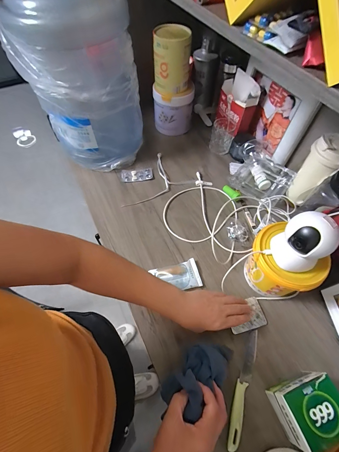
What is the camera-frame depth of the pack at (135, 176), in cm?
68.5
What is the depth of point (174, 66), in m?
0.599
